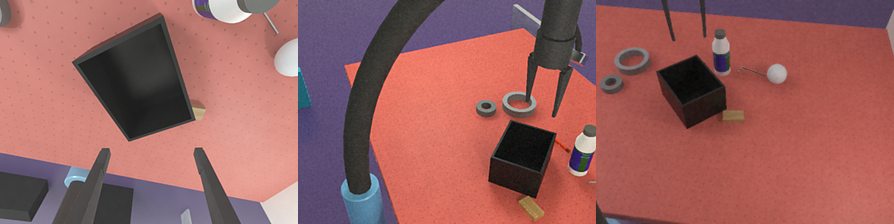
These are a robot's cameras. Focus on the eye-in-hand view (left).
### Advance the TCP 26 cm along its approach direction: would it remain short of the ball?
No.

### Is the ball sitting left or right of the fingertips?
Right.

